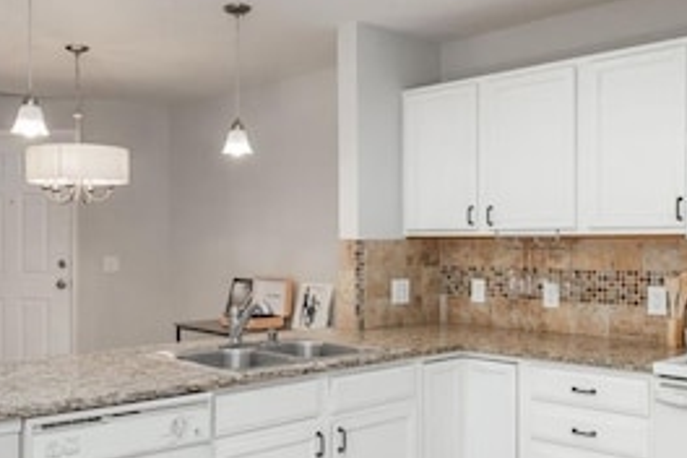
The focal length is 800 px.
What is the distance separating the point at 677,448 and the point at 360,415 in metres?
1.10

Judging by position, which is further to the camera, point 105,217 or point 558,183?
point 105,217

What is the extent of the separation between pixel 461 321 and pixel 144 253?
2.99 m

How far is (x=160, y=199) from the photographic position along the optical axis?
249 inches

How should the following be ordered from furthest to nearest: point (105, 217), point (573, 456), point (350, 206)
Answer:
1. point (105, 217)
2. point (350, 206)
3. point (573, 456)

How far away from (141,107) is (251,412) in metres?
4.12

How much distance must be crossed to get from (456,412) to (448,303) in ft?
3.08

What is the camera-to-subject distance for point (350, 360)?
9.82ft

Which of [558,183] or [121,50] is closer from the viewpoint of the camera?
[558,183]

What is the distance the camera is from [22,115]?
10.2 feet

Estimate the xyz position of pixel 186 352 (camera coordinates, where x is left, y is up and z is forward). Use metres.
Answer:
(0.63, -0.49, 3.12)

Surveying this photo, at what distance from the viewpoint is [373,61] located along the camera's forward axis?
3.98 metres

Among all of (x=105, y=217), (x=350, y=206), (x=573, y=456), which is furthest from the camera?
(x=105, y=217)

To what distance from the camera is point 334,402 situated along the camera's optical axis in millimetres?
2931

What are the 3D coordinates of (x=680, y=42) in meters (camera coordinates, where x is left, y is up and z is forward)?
(-1.28, 0.71, 3.21)

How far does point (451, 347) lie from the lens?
11.2ft

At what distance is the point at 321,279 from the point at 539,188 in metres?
1.83

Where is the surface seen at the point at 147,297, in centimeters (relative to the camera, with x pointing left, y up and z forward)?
(158, -56, 625)

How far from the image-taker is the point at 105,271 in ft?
20.0

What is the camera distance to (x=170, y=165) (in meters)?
6.35

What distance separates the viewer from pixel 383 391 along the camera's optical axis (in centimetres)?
313

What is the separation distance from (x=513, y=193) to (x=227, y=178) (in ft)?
8.73
